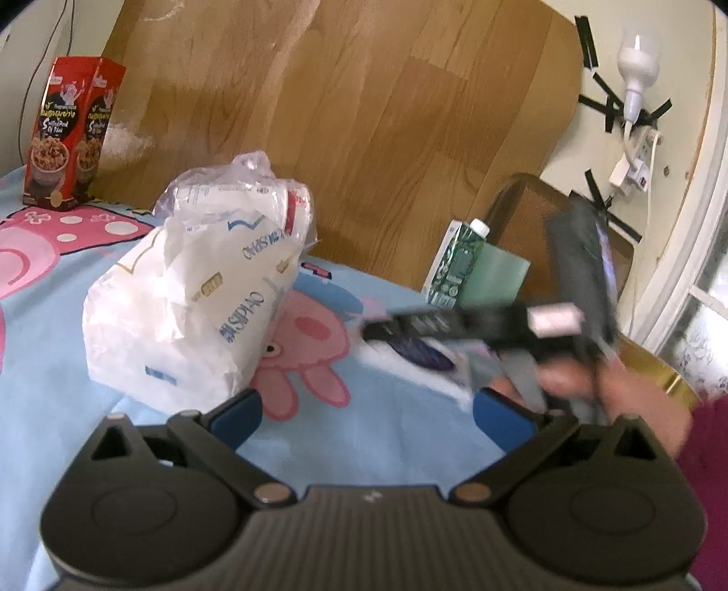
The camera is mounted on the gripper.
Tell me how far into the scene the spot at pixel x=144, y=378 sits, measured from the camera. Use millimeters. 125mm.
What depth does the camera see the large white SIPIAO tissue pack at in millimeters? 122mm.
